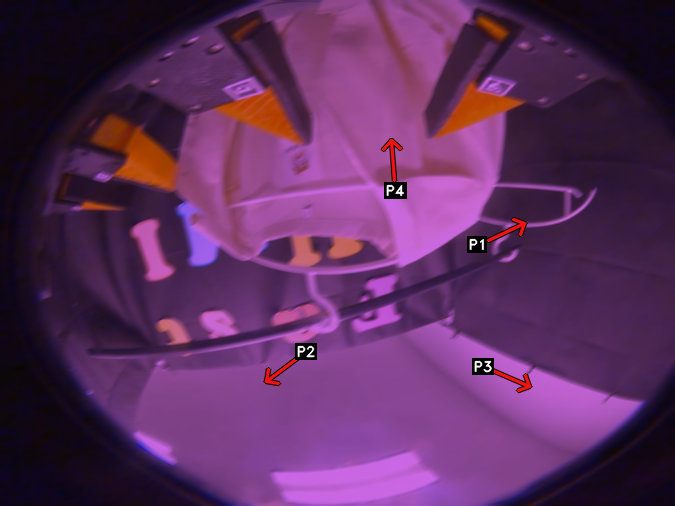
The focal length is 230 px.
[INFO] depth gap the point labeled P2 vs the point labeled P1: 1997 mm
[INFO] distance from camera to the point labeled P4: 167 mm
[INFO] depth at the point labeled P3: 1072 mm
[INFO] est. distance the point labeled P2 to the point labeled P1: 3099 mm
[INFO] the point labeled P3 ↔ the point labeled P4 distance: 2355 mm
